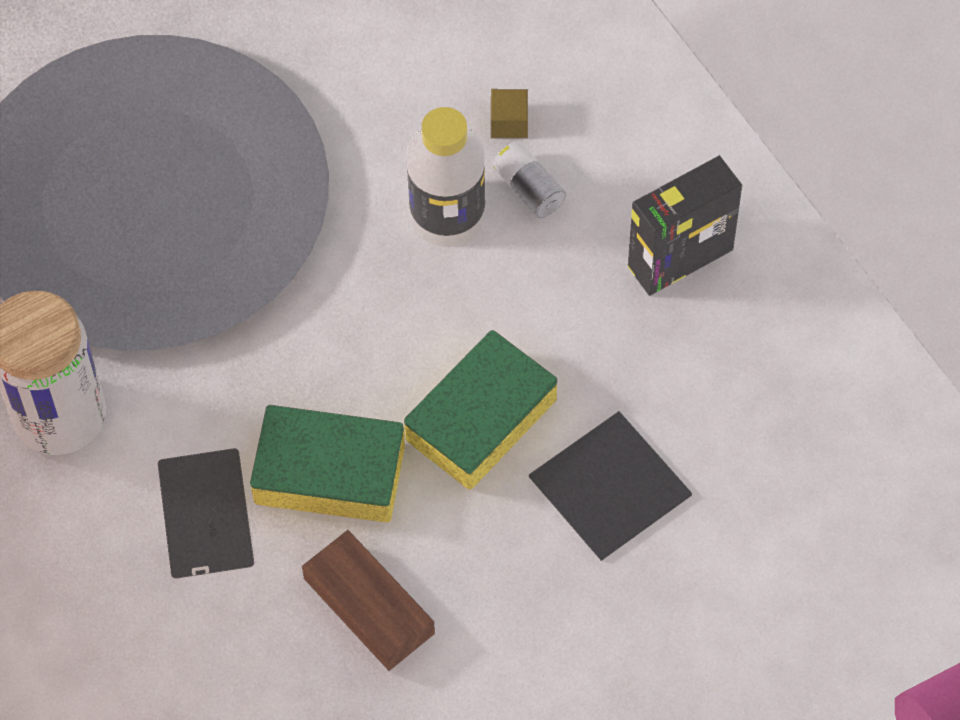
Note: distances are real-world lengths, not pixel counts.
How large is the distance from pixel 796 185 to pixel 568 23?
8.11 inches

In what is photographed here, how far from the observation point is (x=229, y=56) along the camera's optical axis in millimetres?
1976

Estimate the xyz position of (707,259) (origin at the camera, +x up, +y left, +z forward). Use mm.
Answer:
(68, -154, 1908)

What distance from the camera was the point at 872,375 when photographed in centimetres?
187.5

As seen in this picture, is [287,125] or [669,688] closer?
[669,688]

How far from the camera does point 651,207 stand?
1835 mm

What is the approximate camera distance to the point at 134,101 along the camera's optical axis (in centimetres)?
197.4

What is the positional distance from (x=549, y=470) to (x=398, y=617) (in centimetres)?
14.8

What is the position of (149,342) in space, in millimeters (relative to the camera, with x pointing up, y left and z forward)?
(12, 220, 1872)

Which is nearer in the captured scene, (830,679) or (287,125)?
(830,679)

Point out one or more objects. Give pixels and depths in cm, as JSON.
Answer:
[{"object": "sponge", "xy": [328, 463], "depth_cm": 181.4}, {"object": "plate", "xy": [157, 188], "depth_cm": 194.3}]

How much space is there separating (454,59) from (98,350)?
332 mm

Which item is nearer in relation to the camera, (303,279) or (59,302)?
(59,302)

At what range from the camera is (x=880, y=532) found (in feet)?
5.979

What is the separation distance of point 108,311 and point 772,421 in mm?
449

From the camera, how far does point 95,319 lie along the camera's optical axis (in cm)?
188.5

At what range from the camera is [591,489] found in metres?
1.834

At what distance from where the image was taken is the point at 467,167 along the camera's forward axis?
1.853 meters
